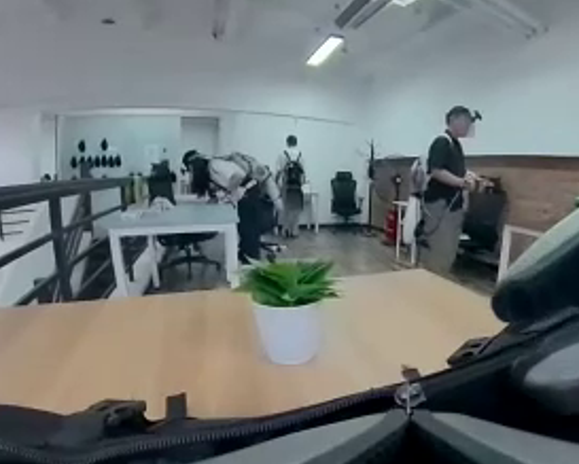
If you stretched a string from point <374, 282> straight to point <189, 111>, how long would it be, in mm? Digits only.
5778
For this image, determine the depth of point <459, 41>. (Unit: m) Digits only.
3.397
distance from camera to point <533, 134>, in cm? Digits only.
253.0
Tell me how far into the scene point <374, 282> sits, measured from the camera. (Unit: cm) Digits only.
79.5
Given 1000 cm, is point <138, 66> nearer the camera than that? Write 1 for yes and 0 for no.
1
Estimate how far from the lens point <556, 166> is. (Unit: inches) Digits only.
91.4
